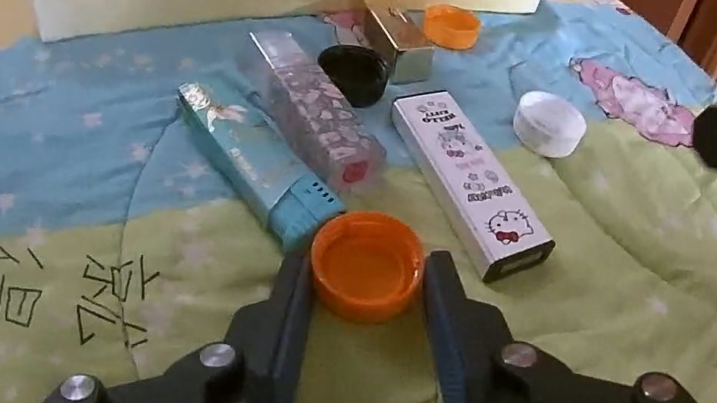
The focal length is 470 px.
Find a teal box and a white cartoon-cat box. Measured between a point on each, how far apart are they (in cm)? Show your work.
Teal box: at (257, 165), depth ≈ 14.3 cm
White cartoon-cat box: at (471, 176), depth ≈ 15.3 cm
Difference in the image plane ≈ 6.9 cm
Depth difference = 15.3 − 14.3 = 1.0 cm
Distance = √(difference in the image plane² + depth difference²) = √(6.9² + 1.0²) = 7.0 cm
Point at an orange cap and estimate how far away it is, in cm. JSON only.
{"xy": [368, 272], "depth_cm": 12.1}
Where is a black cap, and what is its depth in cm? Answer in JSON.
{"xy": [354, 73], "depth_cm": 19.3}
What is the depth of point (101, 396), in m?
0.063
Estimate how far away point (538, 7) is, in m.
0.296
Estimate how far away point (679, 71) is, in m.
0.284
